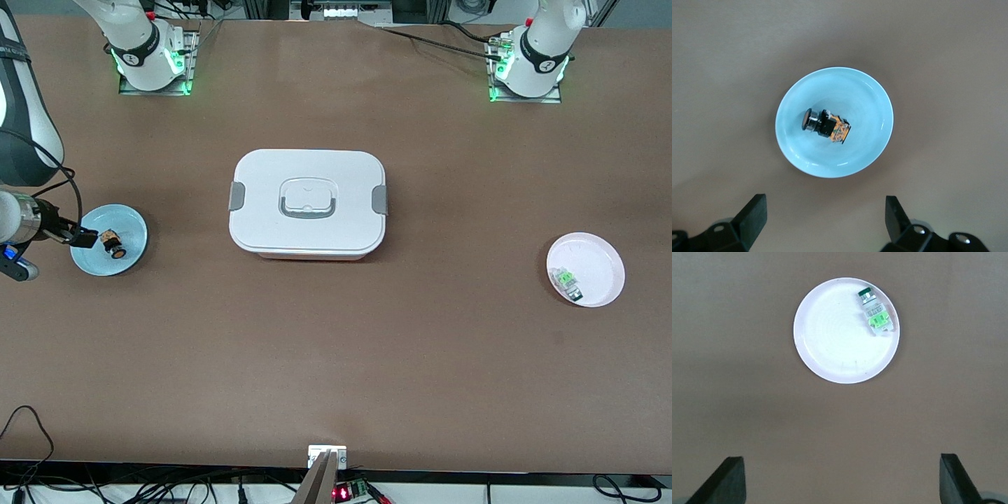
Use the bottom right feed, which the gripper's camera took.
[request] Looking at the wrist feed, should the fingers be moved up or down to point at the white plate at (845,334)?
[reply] up
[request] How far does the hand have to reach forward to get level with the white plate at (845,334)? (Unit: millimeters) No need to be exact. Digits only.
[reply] 426
